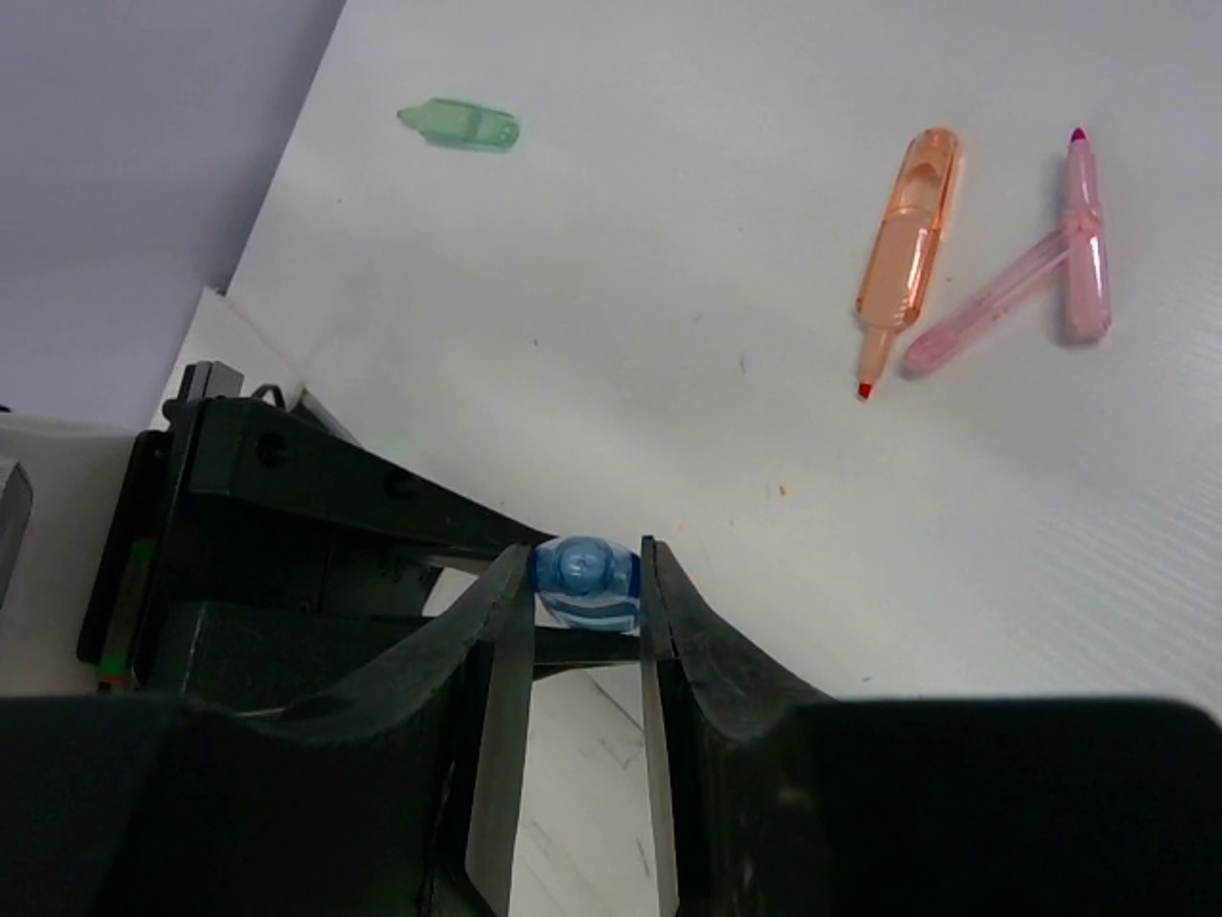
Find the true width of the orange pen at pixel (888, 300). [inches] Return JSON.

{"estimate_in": 1.0}

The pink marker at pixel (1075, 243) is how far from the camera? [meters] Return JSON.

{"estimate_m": 0.276}

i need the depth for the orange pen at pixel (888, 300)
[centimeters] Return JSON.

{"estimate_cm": 32.1}

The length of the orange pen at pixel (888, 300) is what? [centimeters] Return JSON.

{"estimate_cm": 11.8}

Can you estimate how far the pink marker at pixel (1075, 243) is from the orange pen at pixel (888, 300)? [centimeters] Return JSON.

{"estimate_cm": 7.1}

